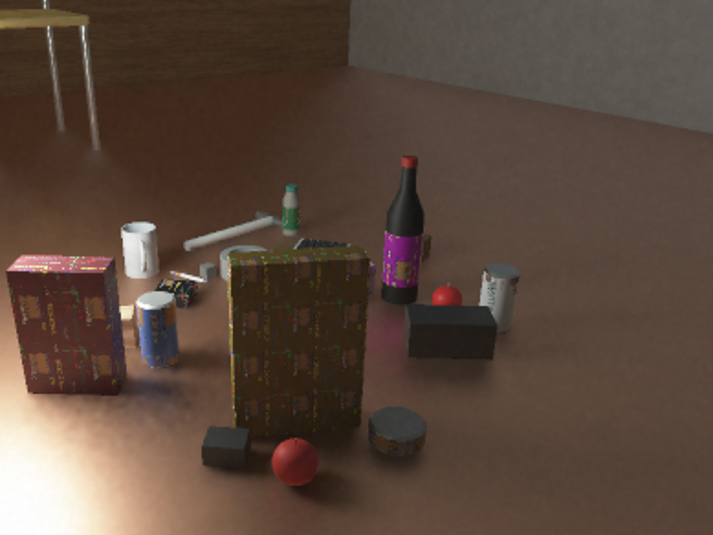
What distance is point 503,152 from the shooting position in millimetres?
2766

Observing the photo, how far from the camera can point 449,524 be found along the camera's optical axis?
3.018 feet

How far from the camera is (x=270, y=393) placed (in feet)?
3.414

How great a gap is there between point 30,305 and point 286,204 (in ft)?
2.807

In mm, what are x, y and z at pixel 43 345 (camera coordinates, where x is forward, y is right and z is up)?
(1104, -496, -123)

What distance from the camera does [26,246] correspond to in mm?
1726

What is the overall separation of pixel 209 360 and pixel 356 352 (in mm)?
342

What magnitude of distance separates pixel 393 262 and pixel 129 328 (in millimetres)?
541

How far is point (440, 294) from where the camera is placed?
4.799ft

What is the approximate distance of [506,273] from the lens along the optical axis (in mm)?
1377

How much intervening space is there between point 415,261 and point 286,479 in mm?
651

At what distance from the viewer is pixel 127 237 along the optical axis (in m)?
1.545

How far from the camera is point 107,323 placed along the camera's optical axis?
1.094 meters

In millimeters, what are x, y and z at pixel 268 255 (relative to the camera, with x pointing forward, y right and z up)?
(991, -122, 16)

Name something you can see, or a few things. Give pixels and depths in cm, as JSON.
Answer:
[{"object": "hammer", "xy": [237, 231], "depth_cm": 183.2}, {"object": "box", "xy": [449, 332], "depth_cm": 129.5}, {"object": "can", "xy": [158, 328], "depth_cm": 119.8}]

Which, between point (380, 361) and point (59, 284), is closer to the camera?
point (59, 284)
